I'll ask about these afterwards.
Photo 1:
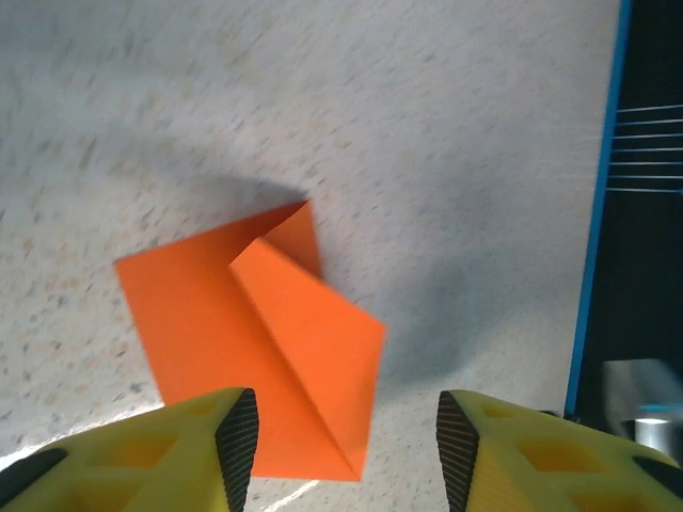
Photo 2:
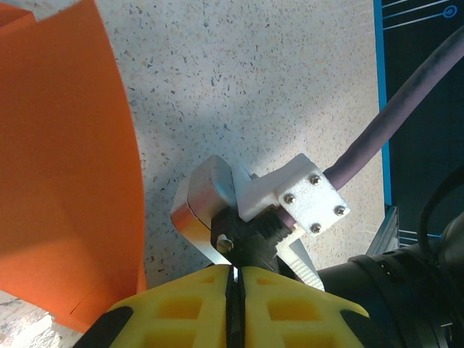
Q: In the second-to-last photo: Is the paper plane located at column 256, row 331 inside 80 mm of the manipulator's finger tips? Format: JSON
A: {"answer": false}
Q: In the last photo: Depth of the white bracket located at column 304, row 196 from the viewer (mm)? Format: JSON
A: {"answer_mm": 84}
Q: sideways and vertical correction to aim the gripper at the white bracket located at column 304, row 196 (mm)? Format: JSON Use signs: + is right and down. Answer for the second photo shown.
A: {"right_mm": 20, "down_mm": -29}
